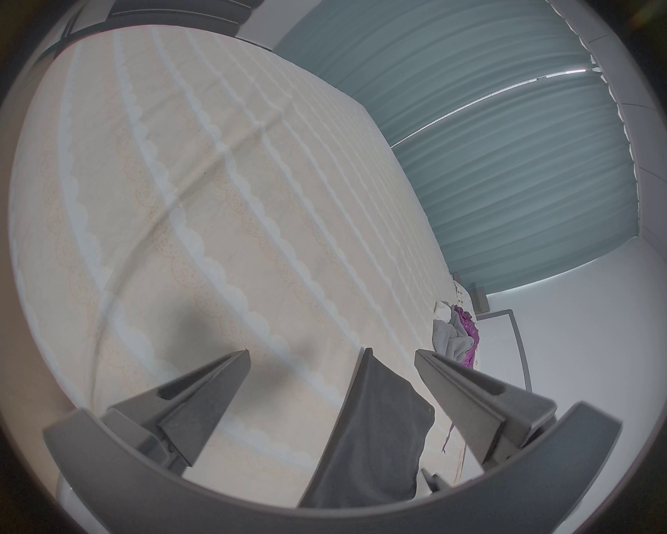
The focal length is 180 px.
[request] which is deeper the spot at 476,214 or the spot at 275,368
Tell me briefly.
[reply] The spot at 476,214 is the more distant one.
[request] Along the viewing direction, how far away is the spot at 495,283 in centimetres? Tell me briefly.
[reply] About 144.2 centimeters.
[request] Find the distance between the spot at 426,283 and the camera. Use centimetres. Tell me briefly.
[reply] Roughly 59.1 centimeters from the viewpoint.
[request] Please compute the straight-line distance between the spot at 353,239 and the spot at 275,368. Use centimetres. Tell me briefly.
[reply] They're about 22.3 centimeters apart.
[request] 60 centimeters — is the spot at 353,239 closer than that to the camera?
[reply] yep
